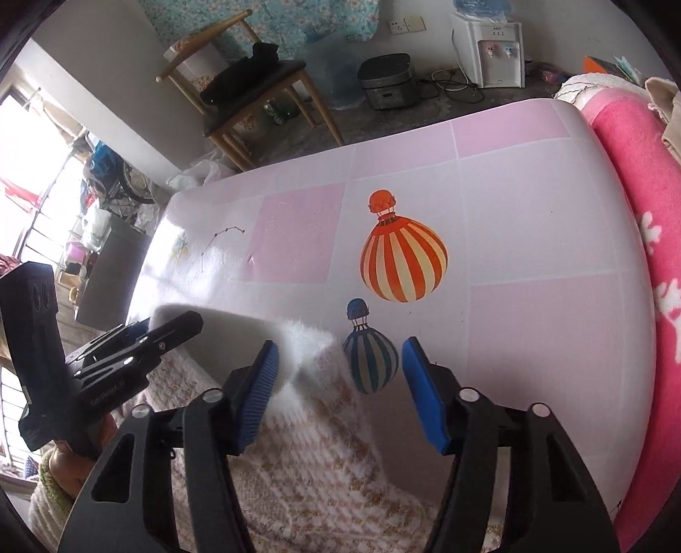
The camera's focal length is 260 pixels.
How far back is point (210,308) relative to point (528,380), as seen by the camera in centimetres?
Roughly 13 cm
Need depth of point (449,355) from the camera. (in centimetres)
Roughly 14 cm
Give an estimate of the distance between point (281,502) and point (528,380). (in centimetres)
Roughly 17 cm
What distance separates point (184,184) from the camera in centimetres?
Roughly 110 cm
